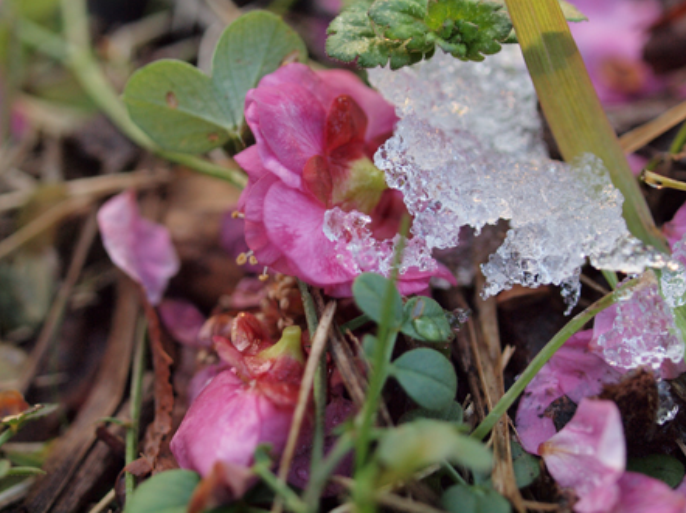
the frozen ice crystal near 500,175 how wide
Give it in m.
0.019
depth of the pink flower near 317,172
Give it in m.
0.089
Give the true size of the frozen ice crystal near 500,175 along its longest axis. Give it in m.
0.039
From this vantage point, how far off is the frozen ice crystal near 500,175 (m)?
0.097
